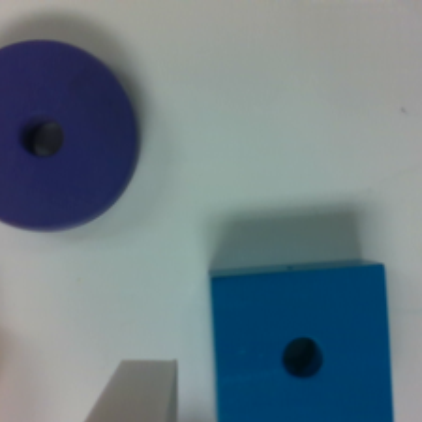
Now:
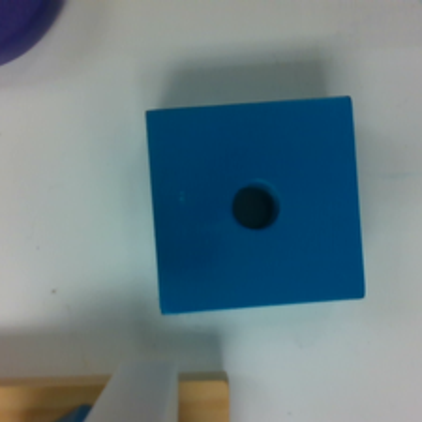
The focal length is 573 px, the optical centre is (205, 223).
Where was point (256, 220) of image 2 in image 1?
[299, 354]
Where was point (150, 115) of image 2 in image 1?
[216, 281]
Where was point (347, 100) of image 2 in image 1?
[381, 267]
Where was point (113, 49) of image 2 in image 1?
[175, 205]
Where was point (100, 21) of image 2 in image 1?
[164, 181]
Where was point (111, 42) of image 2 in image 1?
[173, 198]
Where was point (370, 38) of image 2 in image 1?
[397, 192]
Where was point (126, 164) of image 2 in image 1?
[186, 303]
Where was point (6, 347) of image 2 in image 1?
out of view
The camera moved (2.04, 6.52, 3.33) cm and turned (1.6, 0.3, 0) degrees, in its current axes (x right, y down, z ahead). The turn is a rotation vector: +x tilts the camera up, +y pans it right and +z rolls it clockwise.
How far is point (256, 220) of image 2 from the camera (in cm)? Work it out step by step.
Same point in image 1: (299, 354)
Lens distortion: small
Corrected for the turn = (299, 354) rotated by (-1.6, -0.3, 0) degrees = (297, 371)
Parallax in y = 371 - 220 = 151 px
Pixels from centre = 371 - 223 = 148 px
Depth = (focal length * move down - pixels from centre * move ahead) / parallax = (573 * 6.52 - 148 * 3.33) / 151 = (3735.96 - 492.84) / 151 = 3243.12 / 151 = 21.5 cm
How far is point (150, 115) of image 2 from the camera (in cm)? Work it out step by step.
Same point in image 1: (216, 281)
Lens distortion: small
Corrected for the turn = (216, 281) rotated by (-1.6, -0.3, 0) degrees = (213, 297)
Parallax in y = 297 - 115 = 182 px
Pixels from centre = 297 - 223 = 74 px
Depth = (focal length * move down - pixels from centre * move ahead) / parallax = (573 * 6.52 - 74 * 3.33) / 182 = (3735.96 - 246.42) / 182 = 3489.54 / 182 = 19.2 cm
